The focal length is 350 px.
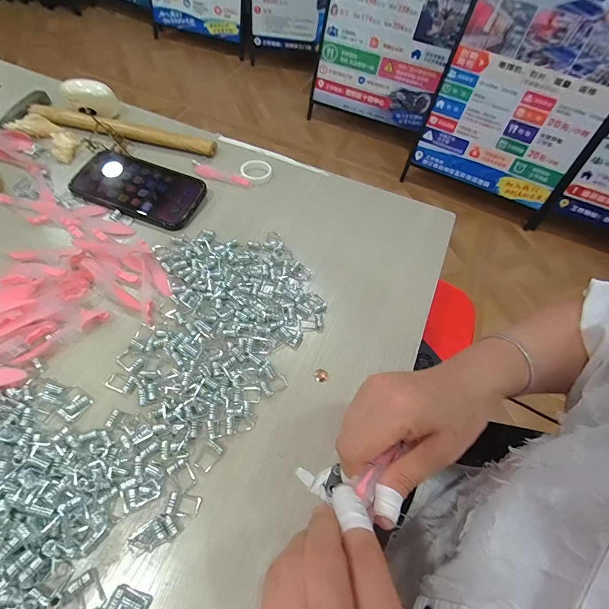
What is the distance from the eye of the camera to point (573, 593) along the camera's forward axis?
18.5 cm

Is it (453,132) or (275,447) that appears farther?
(453,132)

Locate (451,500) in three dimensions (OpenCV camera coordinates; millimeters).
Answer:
(149, 199, 354)

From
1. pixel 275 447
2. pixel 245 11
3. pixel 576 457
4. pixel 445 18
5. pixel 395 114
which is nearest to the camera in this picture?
pixel 576 457

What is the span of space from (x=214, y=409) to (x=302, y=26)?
2429 mm

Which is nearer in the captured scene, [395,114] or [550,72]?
[550,72]

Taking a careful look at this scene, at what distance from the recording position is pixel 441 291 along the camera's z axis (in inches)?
28.27

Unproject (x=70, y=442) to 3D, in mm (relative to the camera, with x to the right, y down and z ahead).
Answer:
(-177, 105, 263)

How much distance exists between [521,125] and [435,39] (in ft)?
1.761

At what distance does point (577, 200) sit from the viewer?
147.0 cm

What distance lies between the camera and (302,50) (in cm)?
208.6

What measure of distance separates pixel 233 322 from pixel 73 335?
0.463 feet

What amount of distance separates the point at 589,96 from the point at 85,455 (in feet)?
5.913

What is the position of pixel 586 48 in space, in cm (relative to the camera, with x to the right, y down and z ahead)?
(99.6, -90.3, 122.8)

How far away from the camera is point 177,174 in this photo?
414mm

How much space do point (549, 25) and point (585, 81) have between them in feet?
0.785

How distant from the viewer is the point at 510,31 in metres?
1.258

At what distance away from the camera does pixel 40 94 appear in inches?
19.58

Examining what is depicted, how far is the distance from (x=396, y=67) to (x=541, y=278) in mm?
1146

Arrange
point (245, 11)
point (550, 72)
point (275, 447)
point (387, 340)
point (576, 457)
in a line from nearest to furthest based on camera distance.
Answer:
1. point (576, 457)
2. point (275, 447)
3. point (387, 340)
4. point (550, 72)
5. point (245, 11)

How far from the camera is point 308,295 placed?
0.350m

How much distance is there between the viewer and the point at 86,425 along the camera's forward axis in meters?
0.273

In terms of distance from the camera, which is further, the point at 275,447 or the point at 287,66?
the point at 287,66
